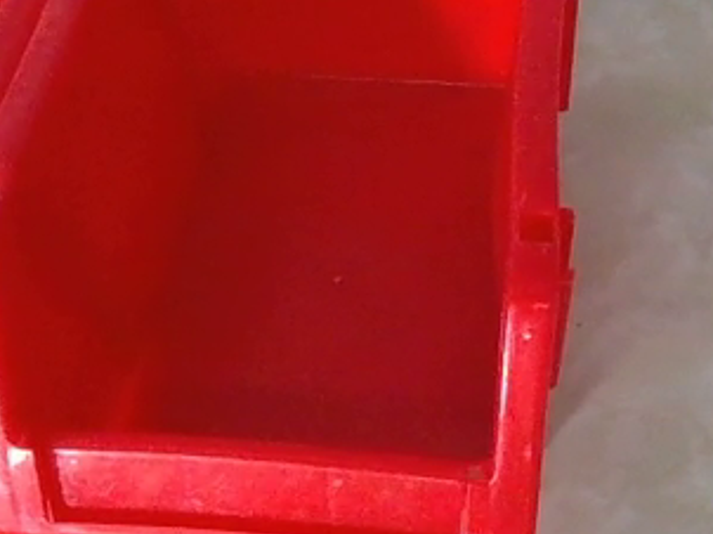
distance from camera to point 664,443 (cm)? Roughly 23.4 cm.
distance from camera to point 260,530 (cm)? The depth is 20.1 cm.
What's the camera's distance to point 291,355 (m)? Maybe 0.260 m.
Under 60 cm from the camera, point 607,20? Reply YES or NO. YES
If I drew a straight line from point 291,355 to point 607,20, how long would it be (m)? Straight line: 0.165 m.
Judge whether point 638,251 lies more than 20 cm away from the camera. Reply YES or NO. YES
